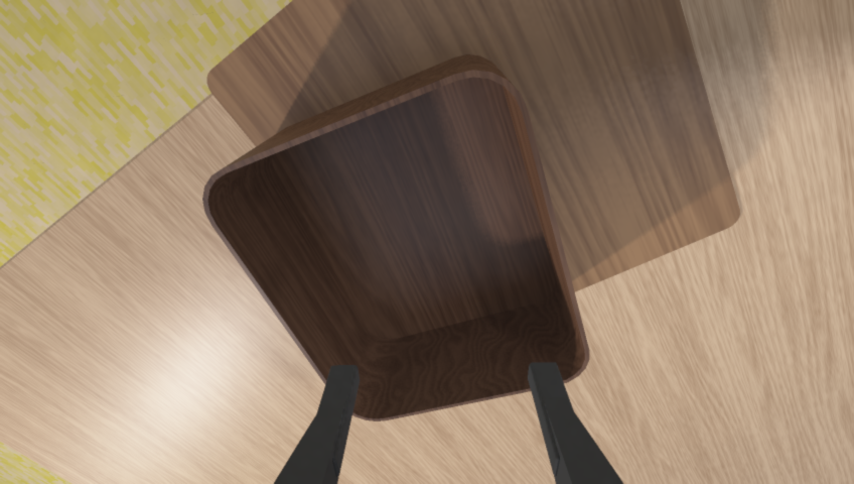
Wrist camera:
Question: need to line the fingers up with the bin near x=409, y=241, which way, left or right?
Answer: left

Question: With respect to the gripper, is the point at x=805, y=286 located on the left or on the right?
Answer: right

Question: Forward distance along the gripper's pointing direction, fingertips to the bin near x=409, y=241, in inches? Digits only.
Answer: 7.0

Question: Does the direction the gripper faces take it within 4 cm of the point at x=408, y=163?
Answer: Yes.

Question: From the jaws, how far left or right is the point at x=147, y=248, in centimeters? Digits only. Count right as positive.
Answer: -24.5

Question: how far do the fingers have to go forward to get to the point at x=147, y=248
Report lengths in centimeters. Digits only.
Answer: 19.4

